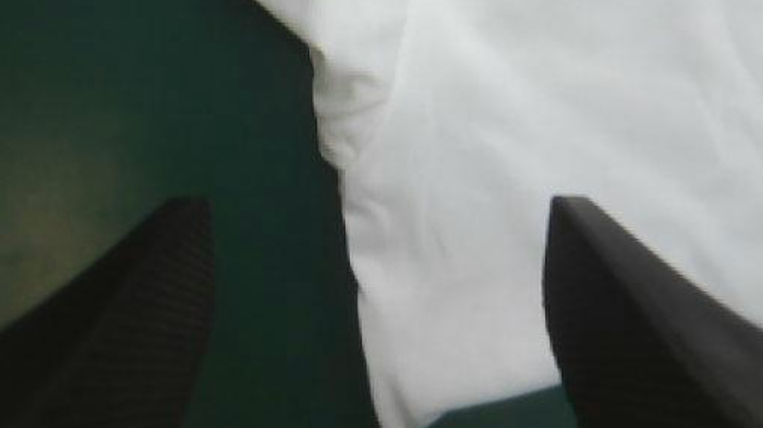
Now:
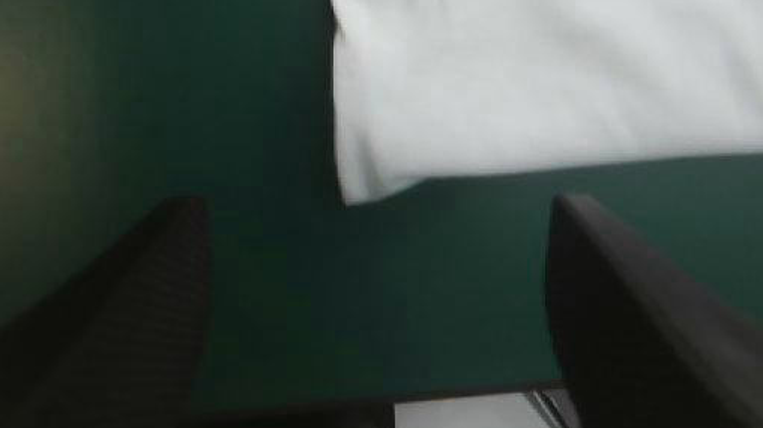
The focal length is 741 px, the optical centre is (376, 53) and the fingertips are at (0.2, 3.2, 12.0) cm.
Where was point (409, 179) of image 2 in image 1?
[436, 414]
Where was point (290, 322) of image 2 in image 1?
out of view
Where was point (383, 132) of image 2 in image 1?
[410, 375]
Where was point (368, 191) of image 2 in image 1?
out of view
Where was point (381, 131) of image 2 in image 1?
[408, 374]
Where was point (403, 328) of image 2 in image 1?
out of view
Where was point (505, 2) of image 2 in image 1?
[494, 237]
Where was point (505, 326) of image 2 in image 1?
out of view
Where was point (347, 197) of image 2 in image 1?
out of view
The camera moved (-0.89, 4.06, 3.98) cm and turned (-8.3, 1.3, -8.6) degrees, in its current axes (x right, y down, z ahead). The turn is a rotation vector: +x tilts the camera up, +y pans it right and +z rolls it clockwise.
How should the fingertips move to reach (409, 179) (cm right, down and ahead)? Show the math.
Same point in image 1: (436, 414)
Lens distortion: small
Without the rotation = (436, 414) rotated by (8.3, -1.3, 8.6) degrees = (372, 293)
Shift in y = 293 - 179 = 114 px
Pixels from centre = 293 - 53 = 240 px
Depth = (focal length * move down - pixels from centre * move ahead) / shift = (741 * 4.06 - 240 * 3.98) / 114 = (3008.46 - 955.2) / 114 = 2053.26 / 114 = 18.0 cm
Right of the camera = (x - centre x) * depth / focal length = (409 - 376) * 18.0 / 741 = 0.8 cm
Down from the camera = (y - centre y) * depth / focal length = (179 - 53) * 18.0 / 741 = 3.1 cm
From the fingertips = (right, down, depth) - fingertips = (0.8, 3.1, 18.0) - (0.2, 3.2, 12.0) = (0.6, -0.1, 6.0) cm
Would the fingertips close on that exact spot? no
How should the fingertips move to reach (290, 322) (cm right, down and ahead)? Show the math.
Same point in image 1: out of view, so can't triangulate
Estimated depth: about 19.2 cm
Right of the camera = (x - centre x) * depth / focal length = (290 - 376) * 19.2 / 741 = -2.2 cm
Down from the camera = (y - centre y) * depth / focal length = (322 - 53) * 19.2 / 741 = 7.0 cm
From the fingertips = (right, down, depth) - fingertips = (-2.2, 7.0, 19.2) - (0.2, 3.2, 12.0) = (-2.4, 3.8, 7.2) cm
Would the fingertips close on that exact spot? no
